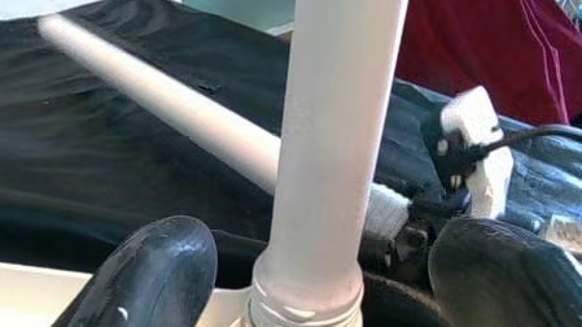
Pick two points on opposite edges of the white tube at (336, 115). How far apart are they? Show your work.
Actual size ≈ 3.4 cm
Edges: (285, 109), (382, 122)
Size in the image = √((382 − 285)² + (122 − 109)²) = 98 px
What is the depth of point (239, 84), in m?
0.50
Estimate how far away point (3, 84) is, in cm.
46.1
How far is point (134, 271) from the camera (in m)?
0.07
